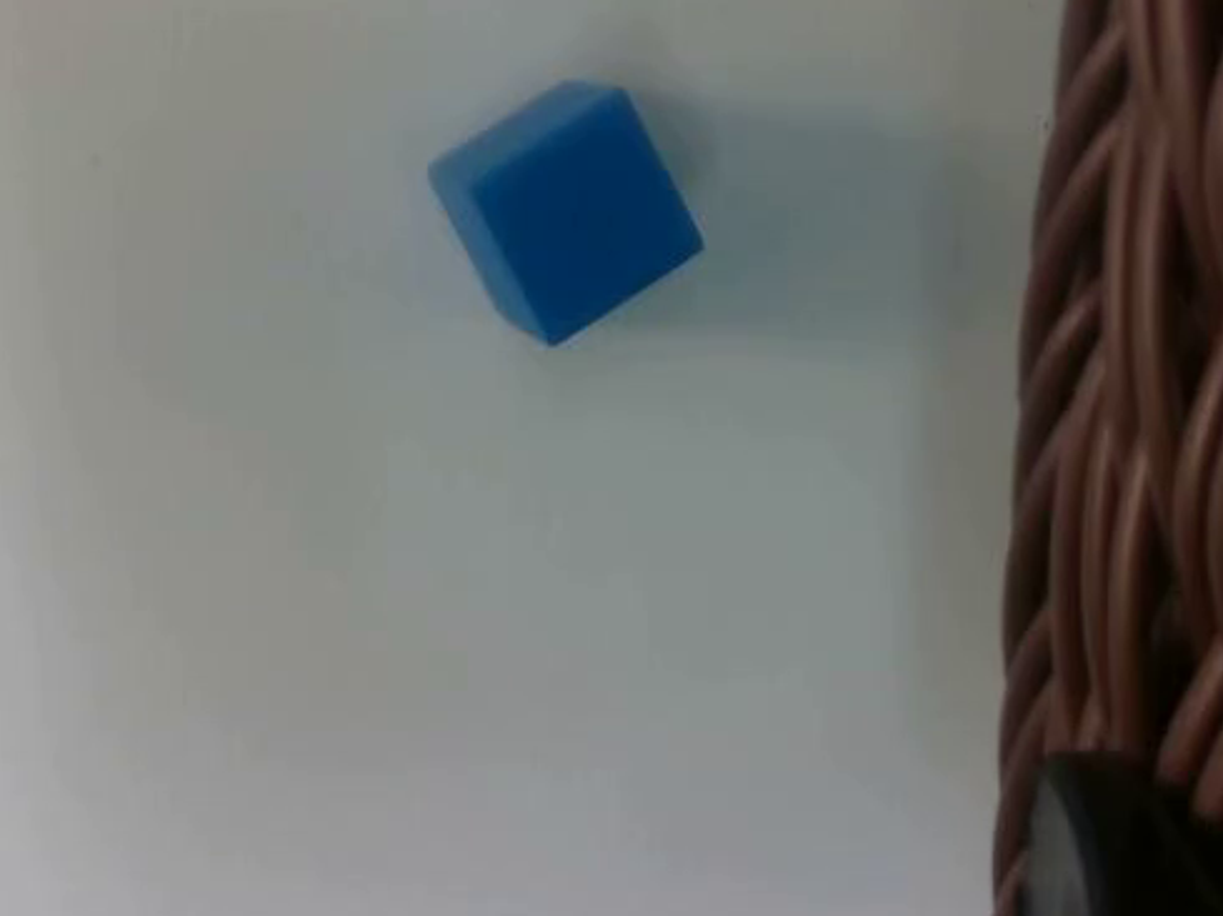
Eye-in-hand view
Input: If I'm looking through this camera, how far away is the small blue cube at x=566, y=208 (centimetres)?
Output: Approximately 23.7 centimetres.
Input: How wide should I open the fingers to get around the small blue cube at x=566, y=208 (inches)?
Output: Approximately 1.5 inches.
